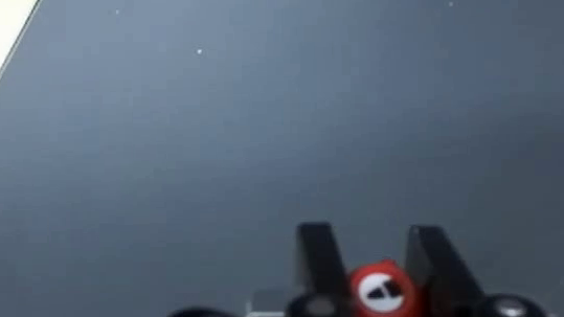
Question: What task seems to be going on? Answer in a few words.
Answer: Unclear, possibly gripping or moving something

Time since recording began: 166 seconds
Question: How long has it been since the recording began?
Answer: It has been 166 seconds since the recording began.

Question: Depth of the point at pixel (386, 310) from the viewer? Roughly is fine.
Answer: 15 centimeters

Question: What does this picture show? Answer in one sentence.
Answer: A blurry close-up looks over a plain dark grey-blue surface, with black gripper fingers and a round red object with a white and black centre at the bottom edge.

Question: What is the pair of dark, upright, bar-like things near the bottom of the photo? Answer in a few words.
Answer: Probably the gripper's fingers

